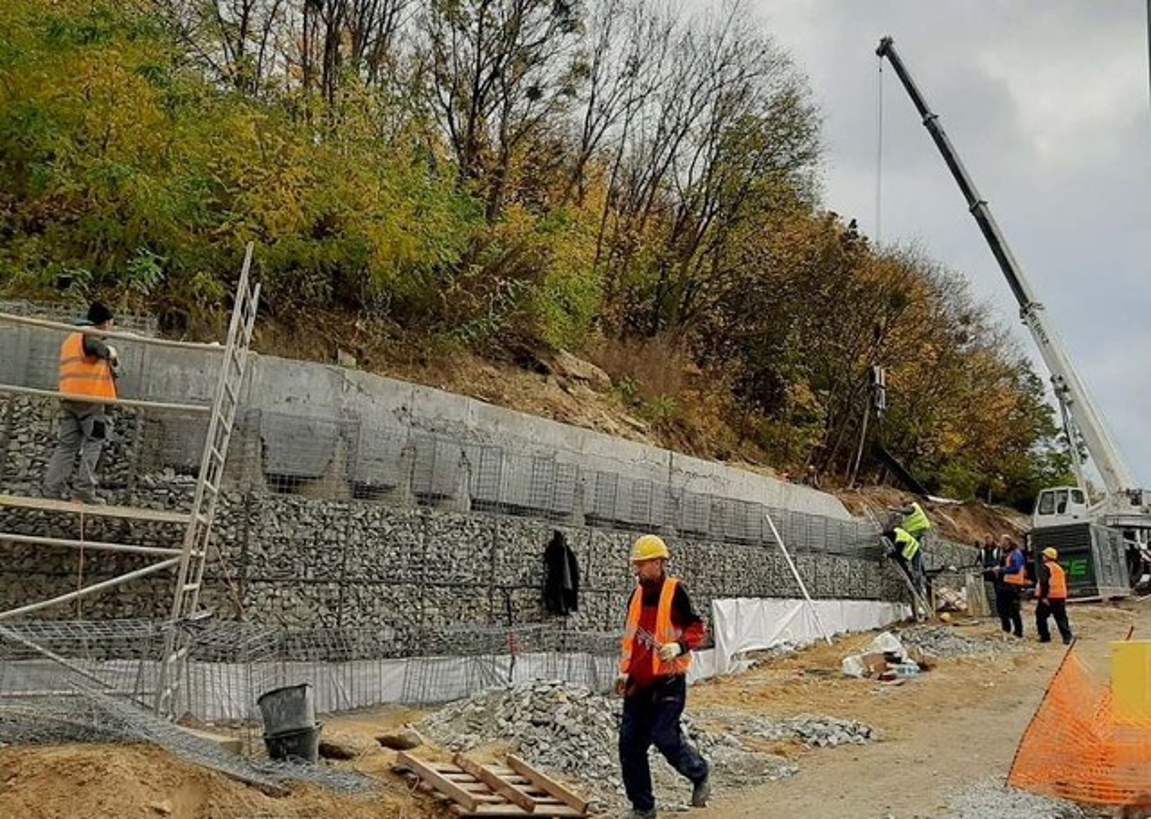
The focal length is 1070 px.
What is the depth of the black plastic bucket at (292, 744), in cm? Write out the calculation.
Edges: (264, 742), (319, 742)
True span ≈ 36.2 cm
Apparent span = 319 − 264 = 55 px
Distance = focal length × true span ÷ apparent span = 1070 × 36.2 ÷ 55 = 704.3 cm
